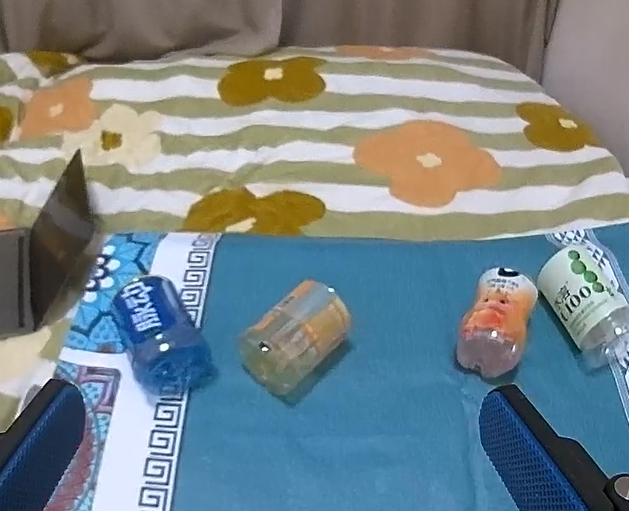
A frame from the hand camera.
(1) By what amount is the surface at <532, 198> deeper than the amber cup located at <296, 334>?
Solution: 0.461 m.
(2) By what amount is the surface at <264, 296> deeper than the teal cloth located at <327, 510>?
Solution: 0.142 m.
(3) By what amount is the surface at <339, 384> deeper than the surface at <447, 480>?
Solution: 0.063 m.
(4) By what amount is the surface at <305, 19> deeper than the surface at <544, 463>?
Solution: 1.258 m.
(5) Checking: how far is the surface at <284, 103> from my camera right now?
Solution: 1.045 m.
